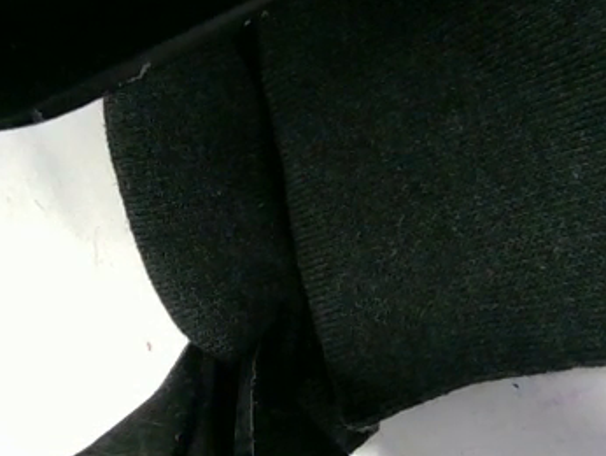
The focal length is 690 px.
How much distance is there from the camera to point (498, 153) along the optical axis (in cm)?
10.9

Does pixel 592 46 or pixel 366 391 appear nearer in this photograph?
pixel 592 46

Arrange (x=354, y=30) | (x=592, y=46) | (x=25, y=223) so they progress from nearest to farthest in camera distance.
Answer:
(x=592, y=46) < (x=354, y=30) < (x=25, y=223)

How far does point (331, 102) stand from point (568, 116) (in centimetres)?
3.9

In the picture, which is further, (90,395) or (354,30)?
(90,395)

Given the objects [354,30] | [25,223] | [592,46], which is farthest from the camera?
[25,223]

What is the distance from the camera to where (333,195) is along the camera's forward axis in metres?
0.123

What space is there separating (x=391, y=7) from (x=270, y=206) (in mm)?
40

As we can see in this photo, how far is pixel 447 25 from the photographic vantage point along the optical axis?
110 millimetres

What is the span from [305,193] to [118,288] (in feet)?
0.287

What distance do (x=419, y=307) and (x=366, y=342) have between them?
1.2cm

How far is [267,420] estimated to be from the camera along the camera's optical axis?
0.093 meters

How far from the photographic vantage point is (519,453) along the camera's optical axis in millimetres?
130

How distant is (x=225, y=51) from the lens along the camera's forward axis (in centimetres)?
12.7

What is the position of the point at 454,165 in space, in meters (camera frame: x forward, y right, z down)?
(0.113, 0.024, -0.010)

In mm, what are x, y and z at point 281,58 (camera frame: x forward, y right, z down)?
(125, -4, -30)

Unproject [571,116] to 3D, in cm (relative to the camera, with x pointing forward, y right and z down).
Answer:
(10.1, 3.8, -1.6)

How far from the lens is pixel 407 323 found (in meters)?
0.120

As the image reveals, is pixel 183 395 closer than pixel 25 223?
Yes

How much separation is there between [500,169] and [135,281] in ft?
0.360

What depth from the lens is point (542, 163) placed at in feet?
0.345

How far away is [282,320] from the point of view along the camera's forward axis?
130 mm

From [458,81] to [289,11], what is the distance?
0.108ft
